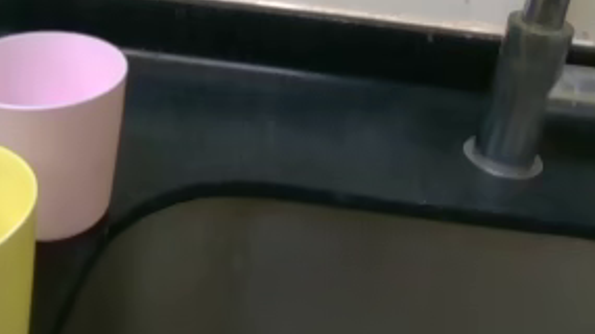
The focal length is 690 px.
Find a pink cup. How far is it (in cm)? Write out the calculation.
Position in the image: (40, 80)
Endpoints: (39, 32), (39, 239)
Span in the image = 239 - 32 = 207 px
Physical span ~ 10.6 cm
Distance from the camera = focal length * physical span / span in the image = 690 * 10.6 / 207 = 35.3 cm
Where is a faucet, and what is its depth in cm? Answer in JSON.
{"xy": [541, 86], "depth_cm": 41.5}
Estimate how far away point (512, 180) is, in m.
0.433
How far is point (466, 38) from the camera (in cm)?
52.2
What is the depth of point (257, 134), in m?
0.453
